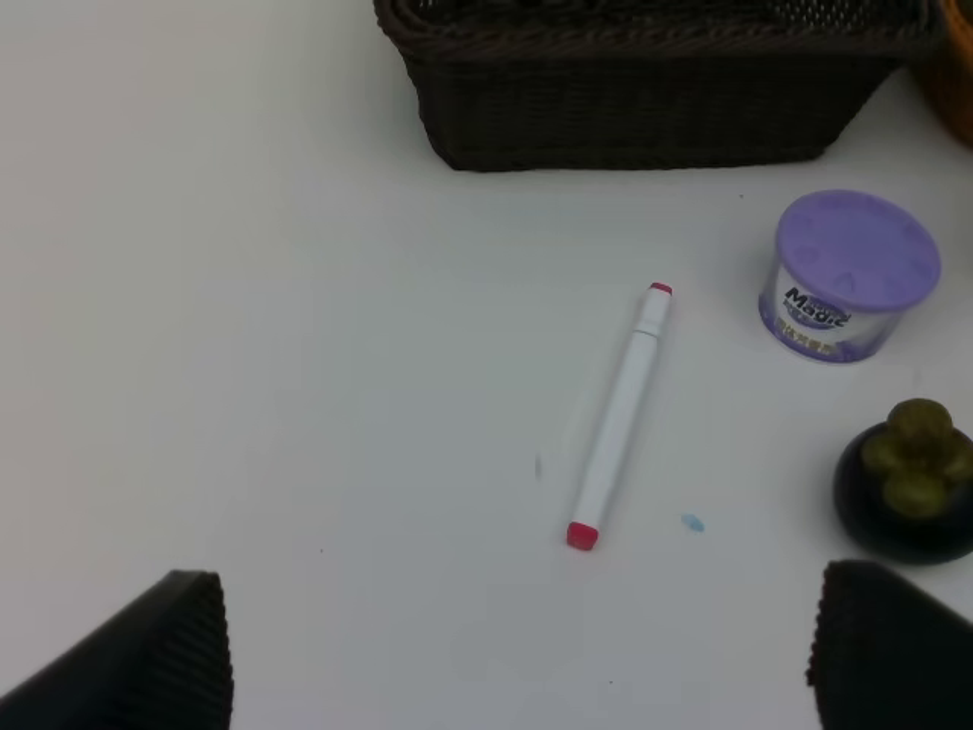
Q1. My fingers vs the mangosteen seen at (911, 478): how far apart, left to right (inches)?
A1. 8.3 in right

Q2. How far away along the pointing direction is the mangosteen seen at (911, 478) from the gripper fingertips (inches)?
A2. approximately 12.2 in

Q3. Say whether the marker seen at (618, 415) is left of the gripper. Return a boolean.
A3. false

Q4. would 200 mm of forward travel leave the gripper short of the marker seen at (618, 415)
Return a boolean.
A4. true

